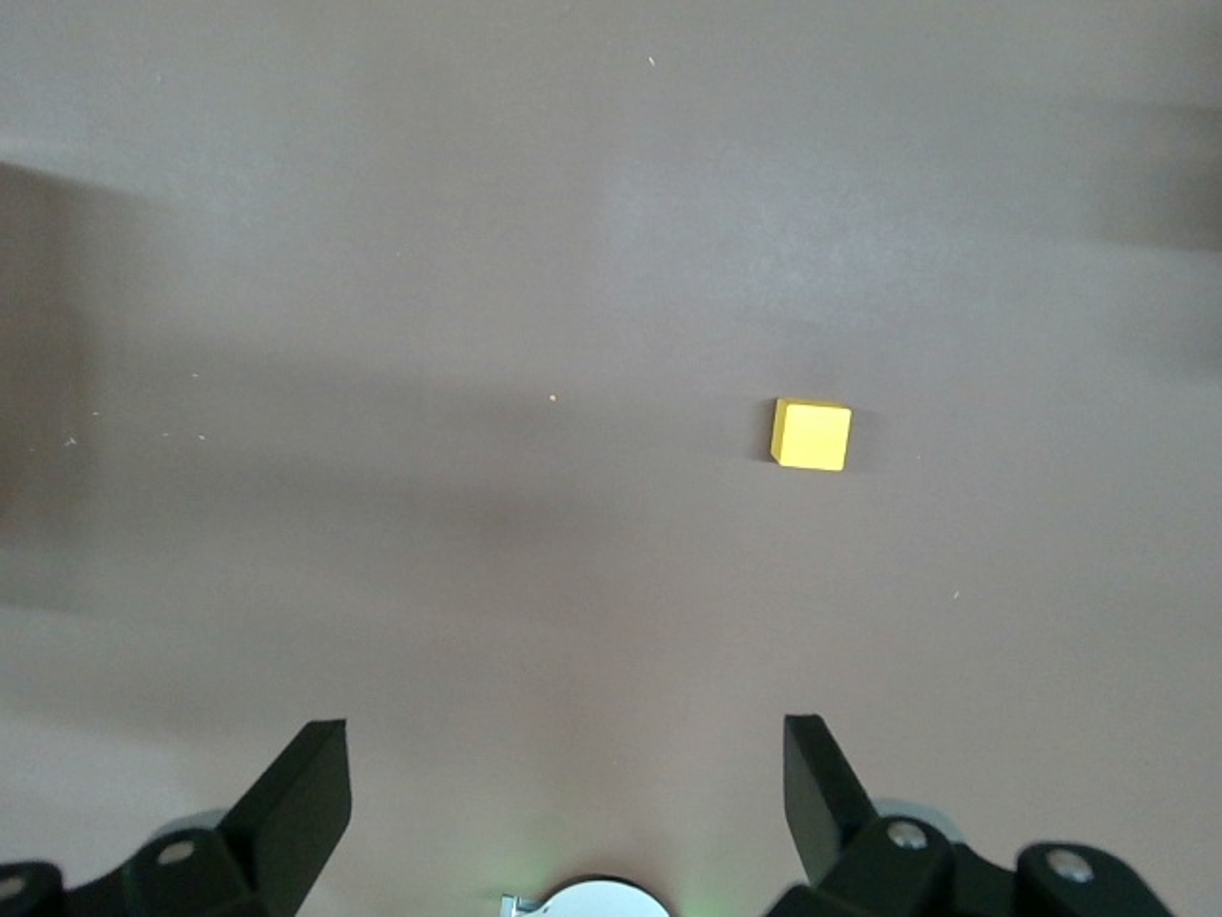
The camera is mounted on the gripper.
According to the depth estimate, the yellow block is 575 mm from the camera.
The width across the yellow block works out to 56 mm.
